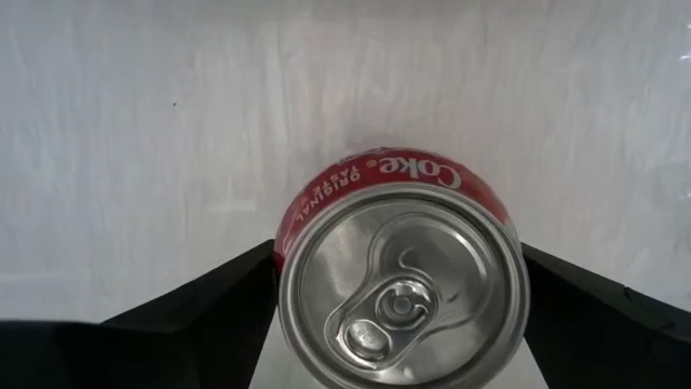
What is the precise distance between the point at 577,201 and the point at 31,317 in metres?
0.338

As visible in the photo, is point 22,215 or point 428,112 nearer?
point 428,112

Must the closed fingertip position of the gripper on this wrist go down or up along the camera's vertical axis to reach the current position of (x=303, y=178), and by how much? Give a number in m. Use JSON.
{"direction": "up", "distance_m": 0.030}

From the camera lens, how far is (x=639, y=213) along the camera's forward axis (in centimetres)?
19.2

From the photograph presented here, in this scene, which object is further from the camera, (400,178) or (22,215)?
(22,215)

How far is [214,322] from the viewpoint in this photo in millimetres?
72

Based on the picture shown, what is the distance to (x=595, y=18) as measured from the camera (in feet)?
0.574

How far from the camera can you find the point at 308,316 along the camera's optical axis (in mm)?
86

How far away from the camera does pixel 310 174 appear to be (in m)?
0.195

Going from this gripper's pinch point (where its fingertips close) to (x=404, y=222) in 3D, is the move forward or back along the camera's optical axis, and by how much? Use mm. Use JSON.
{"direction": "back", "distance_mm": 28}

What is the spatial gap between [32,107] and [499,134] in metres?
0.260

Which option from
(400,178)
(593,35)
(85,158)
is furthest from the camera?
(85,158)

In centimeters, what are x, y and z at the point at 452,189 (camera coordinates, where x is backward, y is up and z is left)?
(-8.1, 0.2, -2.4)

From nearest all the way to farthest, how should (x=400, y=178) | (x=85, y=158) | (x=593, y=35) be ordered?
(x=400, y=178) < (x=593, y=35) < (x=85, y=158)

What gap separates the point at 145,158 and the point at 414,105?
15.4 cm

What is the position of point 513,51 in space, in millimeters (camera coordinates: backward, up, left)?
(-179, 76, -85)

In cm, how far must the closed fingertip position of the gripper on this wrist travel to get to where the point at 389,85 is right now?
11.0

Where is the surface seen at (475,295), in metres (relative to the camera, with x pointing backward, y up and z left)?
(-0.084, -0.024, -0.031)

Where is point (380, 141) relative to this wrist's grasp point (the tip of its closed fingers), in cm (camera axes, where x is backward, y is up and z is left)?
(-8.1, 5.0, -0.7)

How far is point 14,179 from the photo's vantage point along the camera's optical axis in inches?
8.02

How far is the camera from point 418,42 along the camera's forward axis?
0.593 ft

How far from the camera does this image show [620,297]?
0.218ft

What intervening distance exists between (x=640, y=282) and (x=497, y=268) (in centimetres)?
18.0

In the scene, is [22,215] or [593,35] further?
[22,215]

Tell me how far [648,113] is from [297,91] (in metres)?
0.186

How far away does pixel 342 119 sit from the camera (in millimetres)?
189

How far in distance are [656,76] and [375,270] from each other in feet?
0.646
